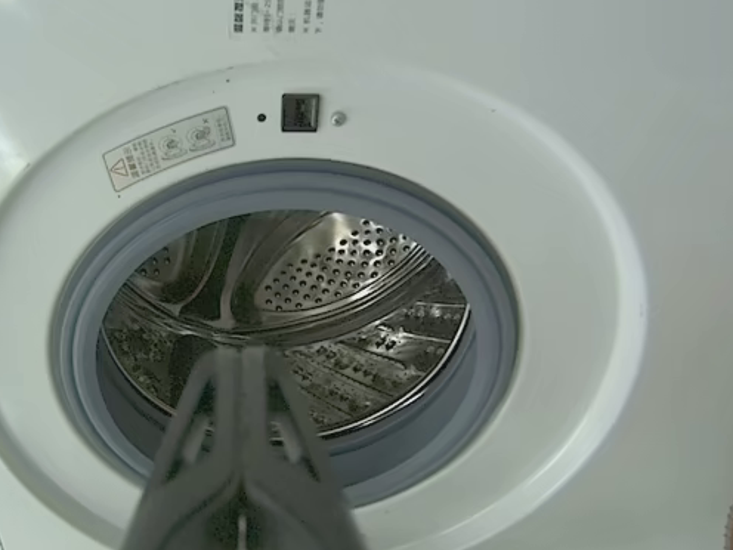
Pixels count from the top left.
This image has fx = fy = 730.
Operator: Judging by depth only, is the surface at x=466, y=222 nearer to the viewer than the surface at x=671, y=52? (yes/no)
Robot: No.
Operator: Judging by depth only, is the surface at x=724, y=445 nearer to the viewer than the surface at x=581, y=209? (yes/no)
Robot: No.
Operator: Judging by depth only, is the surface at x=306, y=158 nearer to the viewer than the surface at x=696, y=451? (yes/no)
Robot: Yes.
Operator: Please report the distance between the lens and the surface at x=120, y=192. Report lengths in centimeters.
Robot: 44.2 cm.
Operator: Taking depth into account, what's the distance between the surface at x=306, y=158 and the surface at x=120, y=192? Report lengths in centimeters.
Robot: 11.8 cm.
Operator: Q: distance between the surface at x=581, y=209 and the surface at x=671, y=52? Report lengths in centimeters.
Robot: 10.5 cm.
